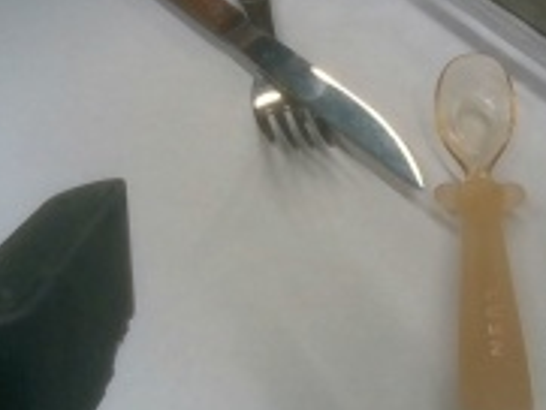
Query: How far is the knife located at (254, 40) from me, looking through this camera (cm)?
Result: 25.7 centimetres
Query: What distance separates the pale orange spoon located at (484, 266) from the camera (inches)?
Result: 7.3 inches
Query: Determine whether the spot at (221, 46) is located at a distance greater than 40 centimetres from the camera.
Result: nope
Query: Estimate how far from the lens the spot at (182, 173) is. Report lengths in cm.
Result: 23.1 centimetres
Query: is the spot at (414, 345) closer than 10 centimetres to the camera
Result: nope
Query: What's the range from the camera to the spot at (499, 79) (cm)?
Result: 23.9 centimetres
